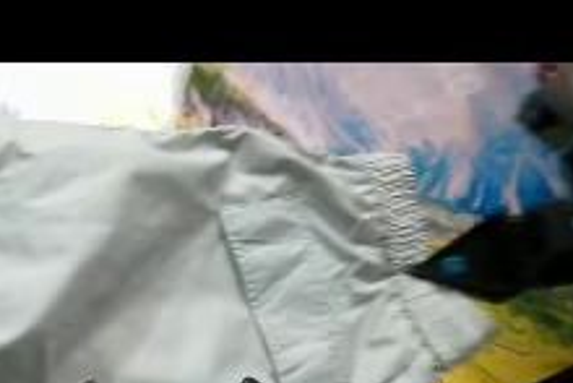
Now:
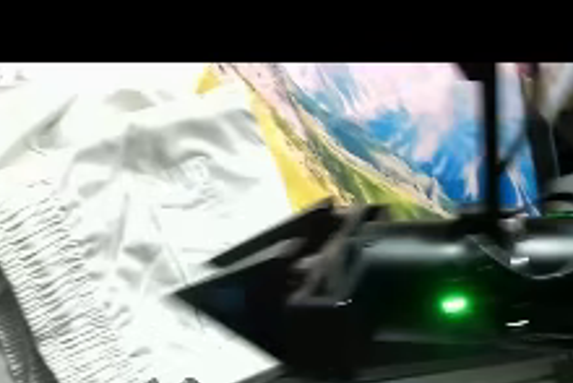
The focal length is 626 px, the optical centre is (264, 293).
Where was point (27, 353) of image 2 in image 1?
out of view
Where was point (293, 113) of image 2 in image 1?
hidden
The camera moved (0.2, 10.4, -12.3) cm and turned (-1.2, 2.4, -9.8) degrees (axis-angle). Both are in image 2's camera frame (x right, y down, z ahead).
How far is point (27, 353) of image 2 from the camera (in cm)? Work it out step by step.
Match in image 1: out of view, so can't triangulate
Depth by eye ≈ 39.7 cm
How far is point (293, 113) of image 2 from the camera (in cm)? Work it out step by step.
Match in image 1: hidden, so can't triangulate
Depth by eye ≈ 82.0 cm
